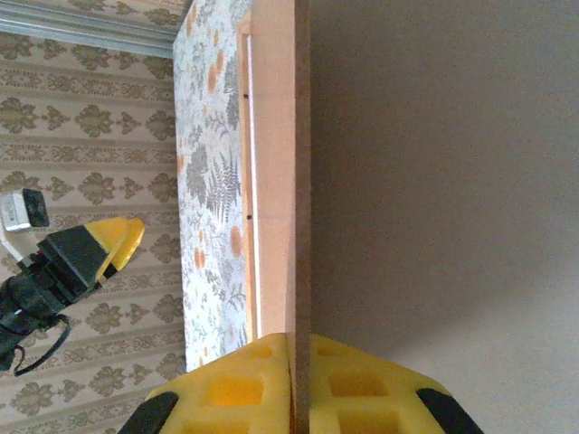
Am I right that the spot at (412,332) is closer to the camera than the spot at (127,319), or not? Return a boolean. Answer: true
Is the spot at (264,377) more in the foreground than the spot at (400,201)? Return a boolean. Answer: true
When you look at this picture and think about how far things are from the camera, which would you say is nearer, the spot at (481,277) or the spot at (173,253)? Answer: the spot at (481,277)
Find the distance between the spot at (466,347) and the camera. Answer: 166 mm
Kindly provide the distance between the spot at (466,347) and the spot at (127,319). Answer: 782 mm
